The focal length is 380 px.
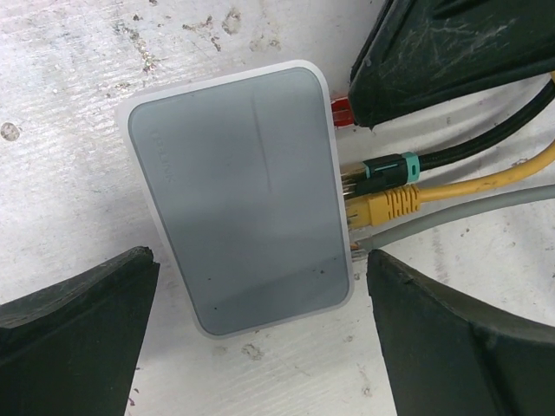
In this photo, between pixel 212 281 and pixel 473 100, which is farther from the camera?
pixel 473 100

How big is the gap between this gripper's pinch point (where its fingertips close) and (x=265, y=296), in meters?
0.017

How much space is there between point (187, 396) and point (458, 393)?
0.148 meters

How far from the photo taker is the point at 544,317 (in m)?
0.228

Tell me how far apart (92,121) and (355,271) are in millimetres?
141

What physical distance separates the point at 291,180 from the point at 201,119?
37mm

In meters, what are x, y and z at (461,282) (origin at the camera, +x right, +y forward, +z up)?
(0.103, 0.209, -0.041)

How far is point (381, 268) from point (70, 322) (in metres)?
0.094

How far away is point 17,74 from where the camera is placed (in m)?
0.143

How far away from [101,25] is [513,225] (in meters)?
0.227

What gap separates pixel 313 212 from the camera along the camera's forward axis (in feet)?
0.455

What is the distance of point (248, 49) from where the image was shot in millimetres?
161

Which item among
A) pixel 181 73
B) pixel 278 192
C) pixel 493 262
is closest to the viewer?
pixel 278 192

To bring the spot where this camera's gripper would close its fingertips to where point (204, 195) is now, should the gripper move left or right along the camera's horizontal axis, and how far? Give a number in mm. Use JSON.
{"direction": "left", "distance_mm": 18}

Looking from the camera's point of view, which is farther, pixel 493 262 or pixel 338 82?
pixel 493 262

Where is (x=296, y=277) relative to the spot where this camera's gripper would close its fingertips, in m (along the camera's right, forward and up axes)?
(0.015, 0.000, -0.009)

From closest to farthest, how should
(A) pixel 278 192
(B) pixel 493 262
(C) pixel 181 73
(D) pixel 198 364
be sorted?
(A) pixel 278 192
(C) pixel 181 73
(D) pixel 198 364
(B) pixel 493 262

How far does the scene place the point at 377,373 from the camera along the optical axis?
8.16 inches

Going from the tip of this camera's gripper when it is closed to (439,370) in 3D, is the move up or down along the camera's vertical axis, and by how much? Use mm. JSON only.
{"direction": "down", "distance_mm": 17}

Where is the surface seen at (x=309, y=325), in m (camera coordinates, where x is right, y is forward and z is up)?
(0.016, 0.192, -0.060)

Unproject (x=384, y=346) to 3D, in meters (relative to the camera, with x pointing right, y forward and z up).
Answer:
(0.036, 0.125, -0.046)

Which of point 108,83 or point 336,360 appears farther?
point 336,360

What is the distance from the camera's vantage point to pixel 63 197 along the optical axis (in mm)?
155

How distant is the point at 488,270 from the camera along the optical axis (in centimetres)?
21.2

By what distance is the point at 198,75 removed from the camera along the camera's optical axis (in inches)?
6.24

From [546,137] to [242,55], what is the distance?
0.170 metres

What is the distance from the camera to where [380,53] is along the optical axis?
0.324 ft
